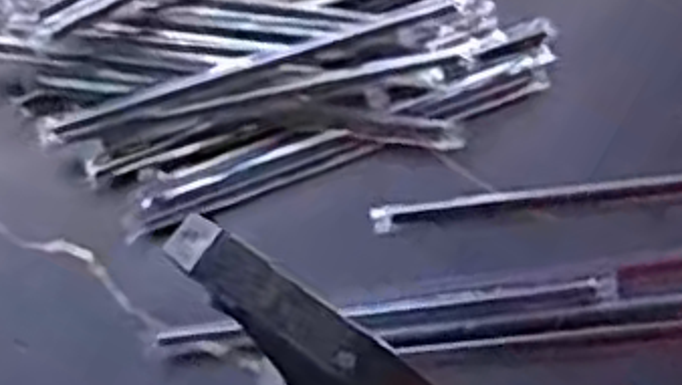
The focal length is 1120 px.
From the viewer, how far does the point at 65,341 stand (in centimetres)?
52.3

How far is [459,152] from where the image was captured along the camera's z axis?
1.752 feet

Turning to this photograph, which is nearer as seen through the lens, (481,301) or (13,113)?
(481,301)

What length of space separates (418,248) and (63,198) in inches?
6.68

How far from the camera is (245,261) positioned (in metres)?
0.296

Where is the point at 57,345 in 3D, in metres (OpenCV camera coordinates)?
(-0.130, 0.071, 0.524)

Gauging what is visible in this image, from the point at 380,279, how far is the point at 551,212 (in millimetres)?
87

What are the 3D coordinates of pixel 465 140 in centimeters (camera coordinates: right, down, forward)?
(5.9, -2.5, 53.2)

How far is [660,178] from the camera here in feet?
1.716

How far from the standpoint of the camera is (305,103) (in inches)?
21.12

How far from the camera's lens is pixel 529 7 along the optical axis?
0.560 m

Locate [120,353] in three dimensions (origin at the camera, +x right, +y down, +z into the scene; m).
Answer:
(-0.101, 0.074, 0.518)

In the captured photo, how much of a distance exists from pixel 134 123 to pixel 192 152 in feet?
0.099

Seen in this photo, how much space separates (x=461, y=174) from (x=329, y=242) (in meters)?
0.070

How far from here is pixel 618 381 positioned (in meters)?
0.498

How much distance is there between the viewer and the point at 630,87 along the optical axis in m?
0.539

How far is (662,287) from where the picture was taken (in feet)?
1.663

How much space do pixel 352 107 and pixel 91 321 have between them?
6.16 inches

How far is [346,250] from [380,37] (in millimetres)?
105
